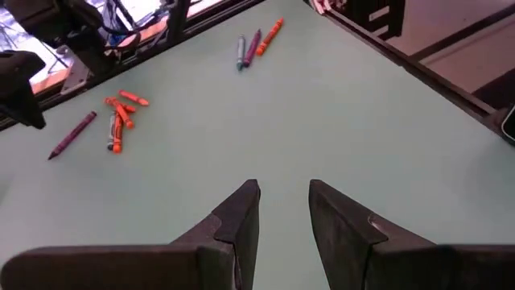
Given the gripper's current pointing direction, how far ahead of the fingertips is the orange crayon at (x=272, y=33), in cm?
The orange crayon at (x=272, y=33): 31.5 centimetres.
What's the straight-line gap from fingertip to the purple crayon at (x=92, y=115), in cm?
approx 39.2 centimetres
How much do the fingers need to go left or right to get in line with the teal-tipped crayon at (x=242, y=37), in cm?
Estimate: 3.7 centimetres to the left.
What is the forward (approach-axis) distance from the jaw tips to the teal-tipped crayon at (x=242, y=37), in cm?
Roughly 33.0 centimetres.
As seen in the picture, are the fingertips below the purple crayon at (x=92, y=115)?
Yes.
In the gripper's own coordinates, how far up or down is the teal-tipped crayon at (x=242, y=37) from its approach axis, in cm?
Go 7.8 centimetres up.
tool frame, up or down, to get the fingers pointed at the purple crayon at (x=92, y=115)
It's down.
